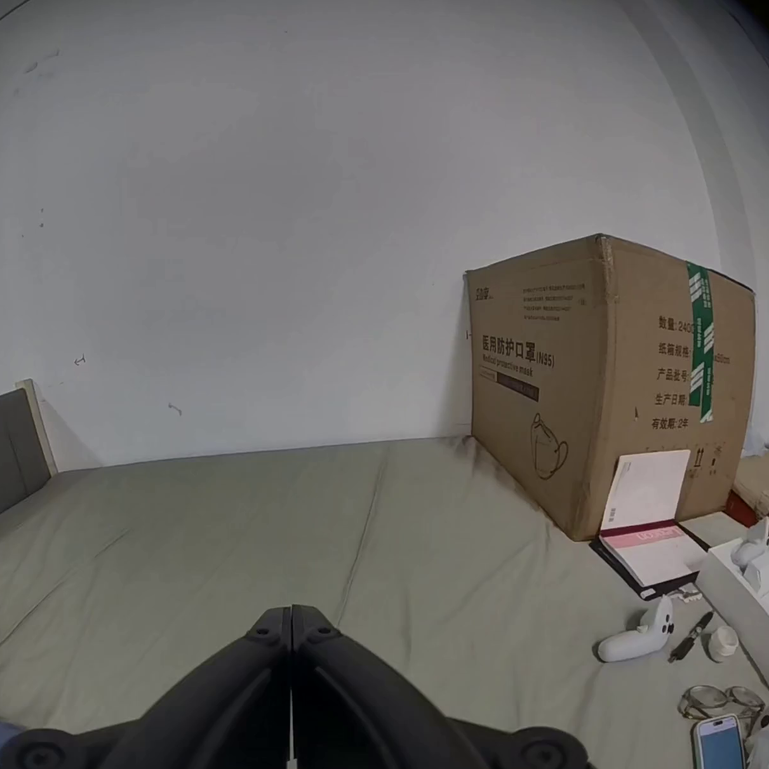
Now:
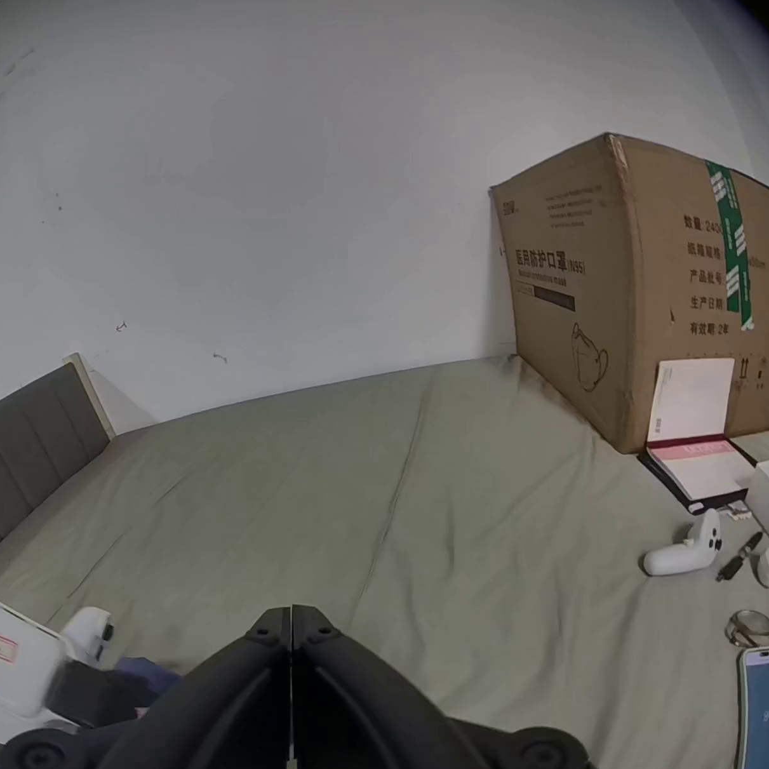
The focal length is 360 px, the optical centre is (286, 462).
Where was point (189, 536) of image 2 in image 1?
[130, 599]
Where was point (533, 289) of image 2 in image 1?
[496, 376]
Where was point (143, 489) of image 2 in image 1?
[82, 538]
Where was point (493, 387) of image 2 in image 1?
[447, 468]
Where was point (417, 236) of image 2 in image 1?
[389, 312]
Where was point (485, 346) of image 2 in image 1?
[441, 426]
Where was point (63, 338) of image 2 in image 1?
[19, 362]
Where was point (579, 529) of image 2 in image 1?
[534, 618]
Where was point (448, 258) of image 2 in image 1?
[416, 337]
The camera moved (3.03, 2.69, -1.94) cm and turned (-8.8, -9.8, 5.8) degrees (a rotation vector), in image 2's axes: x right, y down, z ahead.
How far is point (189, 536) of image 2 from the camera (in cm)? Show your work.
Match in image 1: (130, 599)
Lens distortion: too large to triangulate
Estimated depth ≈ 59.5 cm
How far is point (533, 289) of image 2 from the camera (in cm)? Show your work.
Match in image 1: (496, 376)
Lens distortion: too large to triangulate
Estimated depth ≈ 67.5 cm
